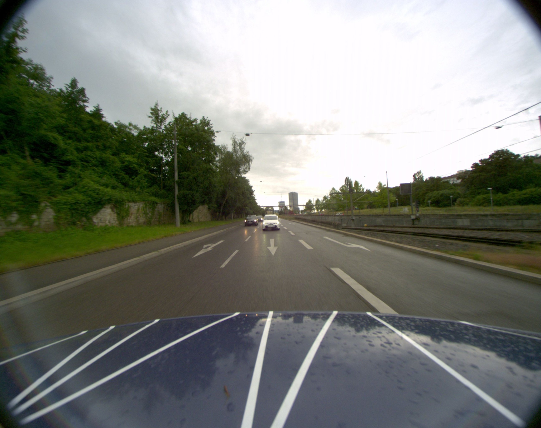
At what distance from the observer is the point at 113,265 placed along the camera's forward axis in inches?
249

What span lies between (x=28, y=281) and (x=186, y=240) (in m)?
7.65

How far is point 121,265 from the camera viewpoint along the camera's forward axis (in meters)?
6.38

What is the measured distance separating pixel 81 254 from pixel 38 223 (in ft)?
17.8

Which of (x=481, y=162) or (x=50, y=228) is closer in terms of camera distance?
(x=50, y=228)

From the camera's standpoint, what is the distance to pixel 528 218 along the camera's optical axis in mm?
16761

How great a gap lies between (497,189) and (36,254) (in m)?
68.1

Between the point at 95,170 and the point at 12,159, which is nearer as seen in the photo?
the point at 12,159

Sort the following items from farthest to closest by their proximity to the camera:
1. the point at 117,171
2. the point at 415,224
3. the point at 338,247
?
the point at 415,224
the point at 117,171
the point at 338,247

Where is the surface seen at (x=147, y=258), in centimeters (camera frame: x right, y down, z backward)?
(-477, 163, -728)

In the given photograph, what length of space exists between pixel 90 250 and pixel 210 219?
102ft

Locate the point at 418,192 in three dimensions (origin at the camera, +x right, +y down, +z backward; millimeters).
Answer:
(61517, -9862, -79579)

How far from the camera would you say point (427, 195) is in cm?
6615

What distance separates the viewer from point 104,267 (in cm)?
610

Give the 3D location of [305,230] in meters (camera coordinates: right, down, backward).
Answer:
(3.20, 1.36, -17.66)

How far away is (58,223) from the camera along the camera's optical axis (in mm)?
10855

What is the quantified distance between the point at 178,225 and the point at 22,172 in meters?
10.9

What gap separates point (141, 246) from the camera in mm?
10313

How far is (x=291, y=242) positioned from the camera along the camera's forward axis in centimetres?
1077

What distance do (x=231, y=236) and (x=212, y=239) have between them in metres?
1.66

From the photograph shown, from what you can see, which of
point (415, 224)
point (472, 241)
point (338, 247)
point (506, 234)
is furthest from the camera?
point (415, 224)

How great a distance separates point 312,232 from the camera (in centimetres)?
1552

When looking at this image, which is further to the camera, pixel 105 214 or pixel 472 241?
pixel 105 214
